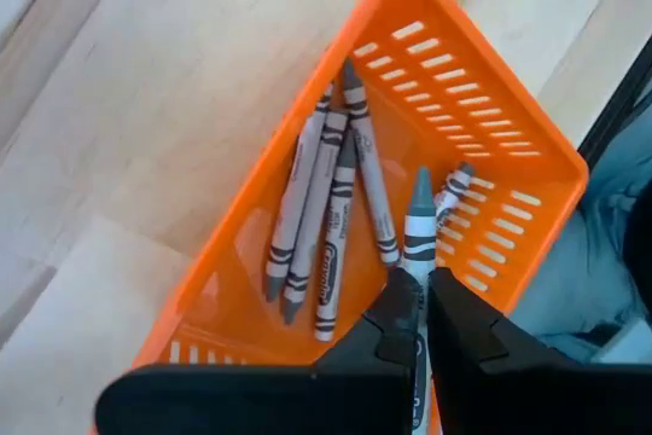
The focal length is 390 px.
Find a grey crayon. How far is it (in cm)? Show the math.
Location: (298, 277)
Edge pixels: (287, 323), (337, 112)
Span in pixels = sqrt((337 - 287)**2 + (323 - 112)**2) = 217 px
True span ~ 9.2 cm
Distance = focal length * true span / span in pixels = 390 * 9.2 / 217 = 16.5 cm
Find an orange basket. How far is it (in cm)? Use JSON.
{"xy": [457, 110], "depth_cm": 15.0}
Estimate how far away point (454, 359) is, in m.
0.071
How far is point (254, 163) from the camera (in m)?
0.149
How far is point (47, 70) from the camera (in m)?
0.113
